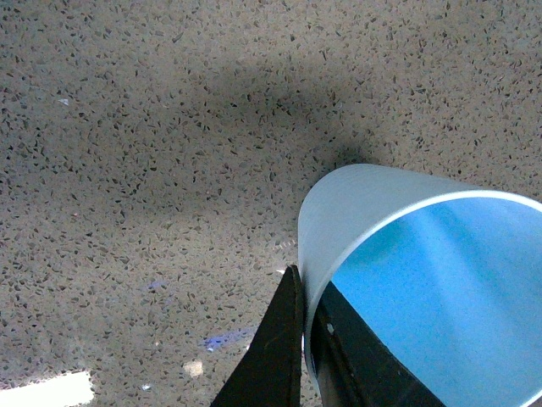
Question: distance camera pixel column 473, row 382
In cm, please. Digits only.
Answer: 10.3

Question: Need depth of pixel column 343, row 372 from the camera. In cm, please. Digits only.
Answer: 6.5

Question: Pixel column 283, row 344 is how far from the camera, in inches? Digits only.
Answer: 2.7

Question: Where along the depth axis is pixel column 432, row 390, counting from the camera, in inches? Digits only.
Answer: 4.2

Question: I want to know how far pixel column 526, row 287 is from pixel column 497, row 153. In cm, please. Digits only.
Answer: 10.0

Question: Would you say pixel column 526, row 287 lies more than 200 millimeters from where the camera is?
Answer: No.

